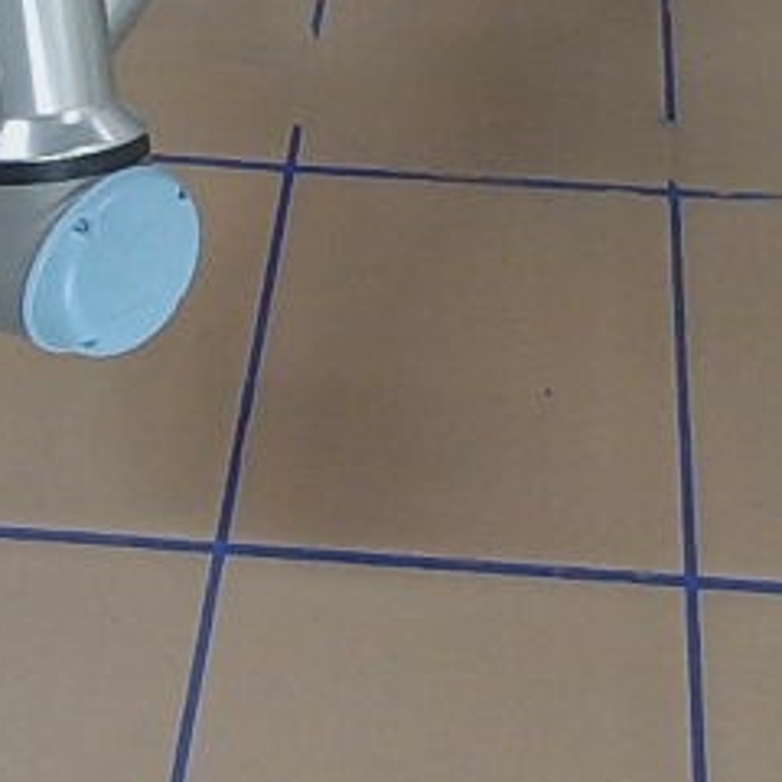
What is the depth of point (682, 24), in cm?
137.4
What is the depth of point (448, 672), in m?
0.96
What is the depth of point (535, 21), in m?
1.38
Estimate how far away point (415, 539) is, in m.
1.03
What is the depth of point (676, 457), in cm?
107.0
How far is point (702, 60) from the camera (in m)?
1.34
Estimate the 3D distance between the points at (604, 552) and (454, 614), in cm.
13.7
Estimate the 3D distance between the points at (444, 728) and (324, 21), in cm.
77.3
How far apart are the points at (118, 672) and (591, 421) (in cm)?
45.0
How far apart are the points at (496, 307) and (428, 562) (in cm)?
25.5
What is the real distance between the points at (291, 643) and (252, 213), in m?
0.43
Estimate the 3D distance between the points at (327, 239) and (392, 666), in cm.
41.9
